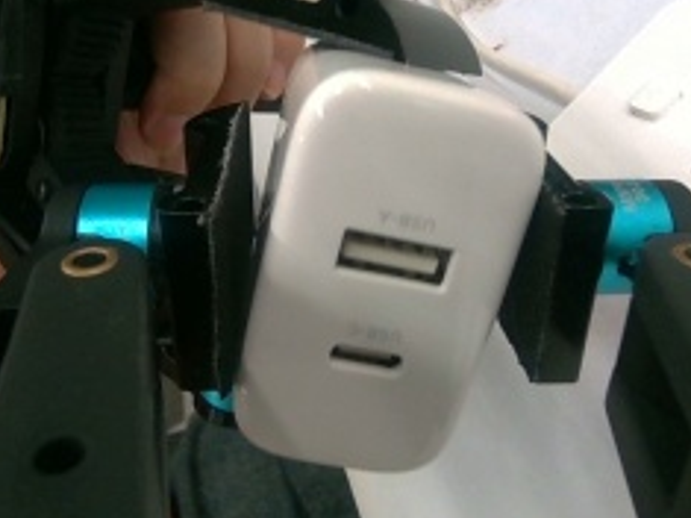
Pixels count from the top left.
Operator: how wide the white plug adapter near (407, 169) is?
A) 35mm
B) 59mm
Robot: A) 35mm
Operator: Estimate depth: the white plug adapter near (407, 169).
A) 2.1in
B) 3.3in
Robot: B) 3.3in
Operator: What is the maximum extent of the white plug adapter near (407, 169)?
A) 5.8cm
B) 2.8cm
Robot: A) 5.8cm
